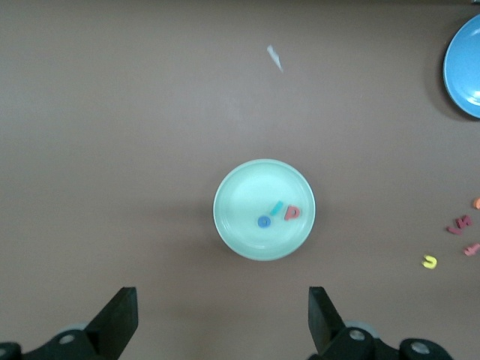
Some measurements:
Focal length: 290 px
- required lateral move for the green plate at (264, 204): Right.
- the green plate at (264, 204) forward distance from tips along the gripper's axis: 41.6cm.
